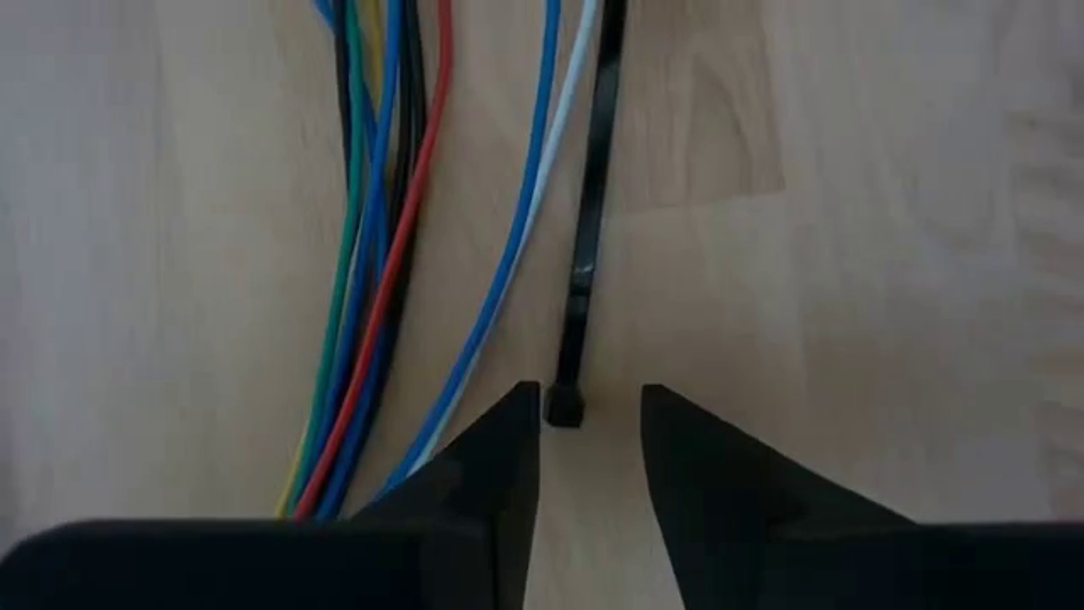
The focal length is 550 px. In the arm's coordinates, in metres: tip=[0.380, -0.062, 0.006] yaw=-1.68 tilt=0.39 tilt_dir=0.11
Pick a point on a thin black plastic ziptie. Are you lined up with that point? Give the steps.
Thin black plastic ziptie: at (563, 395)
Spot straight below the gripper: (596, 403)
Gap right in the picture ≈ -0.007 m
Gap up in the picture ≈ 0.001 m
Picture right, in the arm's axes = (cos(yaw), sin(yaw)) = (cos(-1.68), sin(-1.68)) = (-0.109, -0.994)
Picture up, in the arm's axes = (-sin(yaw), cos(yaw)) = (0.994, -0.109)
Move = gap right × picture right + gap up × picture up = -0.007 × (-0.109, -0.994) + 0.001 × (0.994, -0.109) = (0.002, 0.007) m
New position = tip + move = (0.380, -0.062) + (0.002, 0.007) = (0.382, -0.055) m
Length of the move = √(0.002² + 0.007²) = 0.007 m
Lined up (within 0.02 m)? 0.007 < 0.02, so yes
